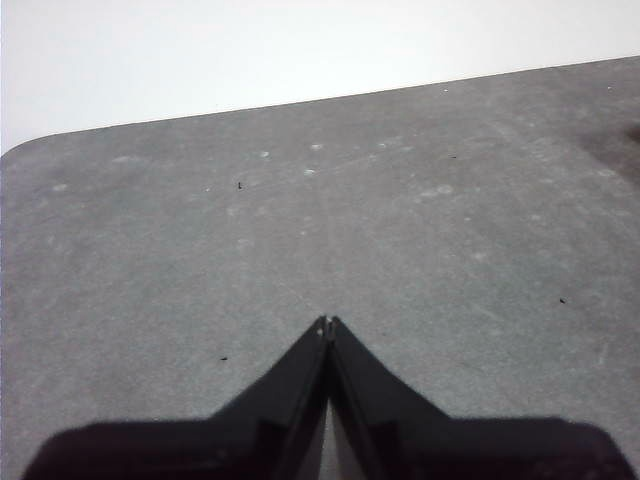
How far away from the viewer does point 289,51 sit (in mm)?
666

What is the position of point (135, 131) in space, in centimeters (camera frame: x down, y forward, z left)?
(-16.2, 67.9, 28.6)

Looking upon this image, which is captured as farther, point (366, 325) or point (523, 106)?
point (523, 106)

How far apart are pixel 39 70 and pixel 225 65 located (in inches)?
10.14

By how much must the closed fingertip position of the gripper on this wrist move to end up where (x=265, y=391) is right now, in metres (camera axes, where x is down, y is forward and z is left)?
(0.002, -0.044, 0.012)

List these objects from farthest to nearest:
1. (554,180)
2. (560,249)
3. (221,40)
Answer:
(221,40), (554,180), (560,249)

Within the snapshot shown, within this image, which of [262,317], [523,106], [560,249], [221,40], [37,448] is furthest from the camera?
[221,40]

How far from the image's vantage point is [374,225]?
0.394 m

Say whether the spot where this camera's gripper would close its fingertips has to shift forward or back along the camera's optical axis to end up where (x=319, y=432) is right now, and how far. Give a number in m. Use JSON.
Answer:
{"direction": "back", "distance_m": 0.020}

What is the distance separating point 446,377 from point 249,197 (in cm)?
28.2

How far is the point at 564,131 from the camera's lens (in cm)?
51.9

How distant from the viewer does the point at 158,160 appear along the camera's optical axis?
570mm

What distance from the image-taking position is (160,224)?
0.431 m

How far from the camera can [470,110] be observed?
1.990 ft

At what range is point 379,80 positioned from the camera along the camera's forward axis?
70.6 centimetres

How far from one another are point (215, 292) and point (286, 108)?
43.3 centimetres

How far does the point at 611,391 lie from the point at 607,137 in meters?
0.358

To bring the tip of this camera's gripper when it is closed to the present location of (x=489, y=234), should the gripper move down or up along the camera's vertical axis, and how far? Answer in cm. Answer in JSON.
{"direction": "up", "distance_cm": 3.2}

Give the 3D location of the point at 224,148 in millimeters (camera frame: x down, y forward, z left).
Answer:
(-119, 585, 133)

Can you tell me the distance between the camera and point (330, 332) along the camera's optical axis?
4.69 inches

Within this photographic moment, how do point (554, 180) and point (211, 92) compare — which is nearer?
point (554, 180)

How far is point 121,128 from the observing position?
0.696 m

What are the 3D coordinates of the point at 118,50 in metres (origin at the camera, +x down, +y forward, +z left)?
(-0.266, 0.639, 0.293)

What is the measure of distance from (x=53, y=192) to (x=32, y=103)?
9.24 inches

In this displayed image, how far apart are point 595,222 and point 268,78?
0.496m

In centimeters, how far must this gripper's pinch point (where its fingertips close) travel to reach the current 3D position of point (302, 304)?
18.4

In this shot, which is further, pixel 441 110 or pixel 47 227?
pixel 441 110
